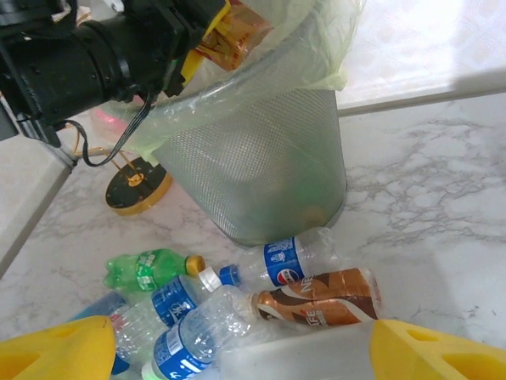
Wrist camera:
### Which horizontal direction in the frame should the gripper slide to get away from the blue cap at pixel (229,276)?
right

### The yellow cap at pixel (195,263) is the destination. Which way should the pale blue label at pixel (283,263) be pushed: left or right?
left

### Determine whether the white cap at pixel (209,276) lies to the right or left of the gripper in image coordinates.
left

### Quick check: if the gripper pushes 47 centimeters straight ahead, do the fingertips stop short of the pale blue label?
nope

